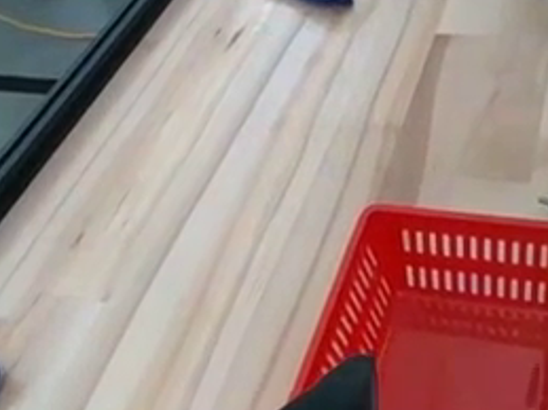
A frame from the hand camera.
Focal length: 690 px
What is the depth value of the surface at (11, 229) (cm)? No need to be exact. roughly 50 centimetres
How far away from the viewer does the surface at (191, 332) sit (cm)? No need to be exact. roughly 40 centimetres
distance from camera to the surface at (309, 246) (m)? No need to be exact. roughly 0.42 metres
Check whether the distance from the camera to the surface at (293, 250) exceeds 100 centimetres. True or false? false
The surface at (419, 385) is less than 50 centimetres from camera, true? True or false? true
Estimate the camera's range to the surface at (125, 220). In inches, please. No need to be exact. roughly 19 inches
